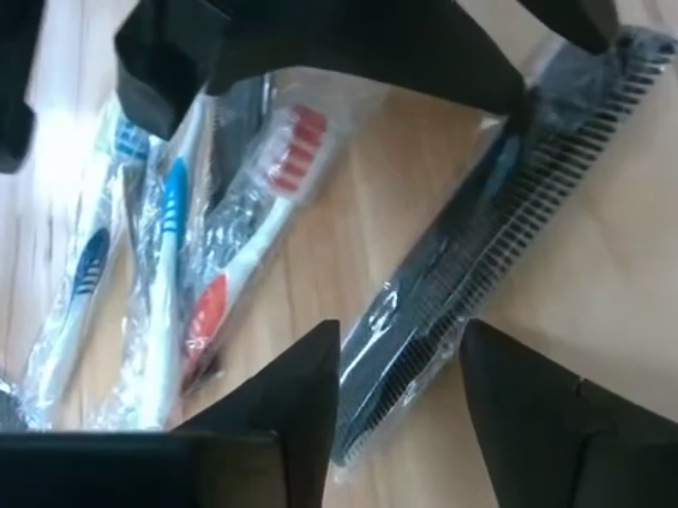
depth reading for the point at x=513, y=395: 0.07 m
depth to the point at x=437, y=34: 0.10 m
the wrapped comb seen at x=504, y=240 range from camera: 0.11 m
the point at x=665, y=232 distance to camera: 0.09 m
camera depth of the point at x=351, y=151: 0.15 m
